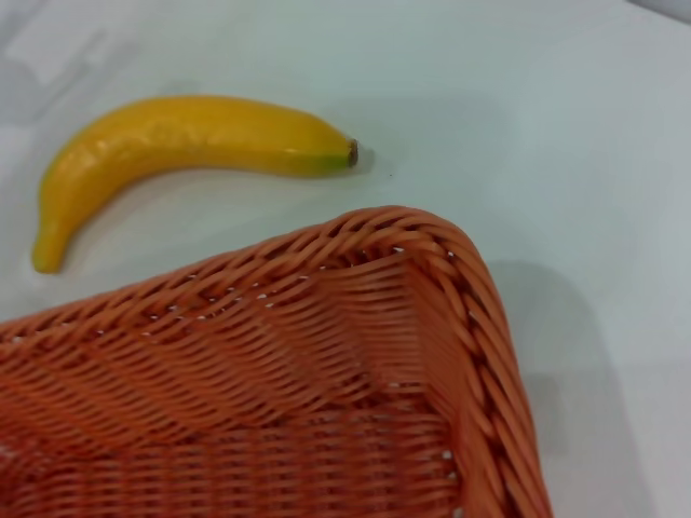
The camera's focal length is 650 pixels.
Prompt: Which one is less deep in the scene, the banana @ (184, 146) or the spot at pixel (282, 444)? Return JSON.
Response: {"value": "spot at pixel (282, 444)"}

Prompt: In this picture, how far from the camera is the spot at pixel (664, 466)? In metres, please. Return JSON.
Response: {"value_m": 0.264}

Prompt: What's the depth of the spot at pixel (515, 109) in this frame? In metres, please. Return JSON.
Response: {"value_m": 0.347}

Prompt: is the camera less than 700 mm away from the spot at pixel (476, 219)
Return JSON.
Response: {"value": true}

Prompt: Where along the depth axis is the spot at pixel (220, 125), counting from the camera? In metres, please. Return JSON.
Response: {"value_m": 0.346}

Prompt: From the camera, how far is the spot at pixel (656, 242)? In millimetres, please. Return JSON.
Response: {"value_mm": 302}

